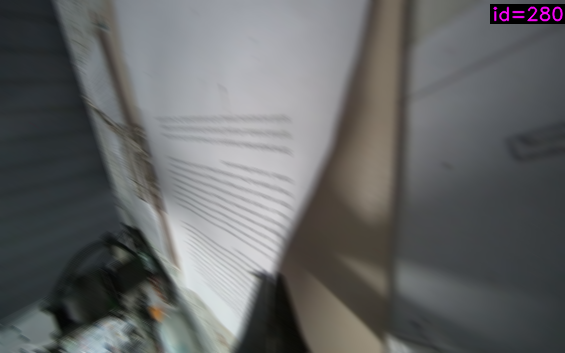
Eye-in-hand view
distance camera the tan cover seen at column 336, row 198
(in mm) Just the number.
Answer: 75
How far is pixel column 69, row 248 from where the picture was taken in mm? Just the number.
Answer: 585
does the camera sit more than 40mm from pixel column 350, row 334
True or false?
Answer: True.
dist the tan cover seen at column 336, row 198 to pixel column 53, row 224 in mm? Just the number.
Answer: 784
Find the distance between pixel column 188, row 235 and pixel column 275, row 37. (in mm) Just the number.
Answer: 194
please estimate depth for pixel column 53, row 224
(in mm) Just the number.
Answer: 539
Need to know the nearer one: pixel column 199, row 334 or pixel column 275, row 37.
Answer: pixel column 275, row 37
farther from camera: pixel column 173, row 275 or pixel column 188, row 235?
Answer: pixel column 173, row 275
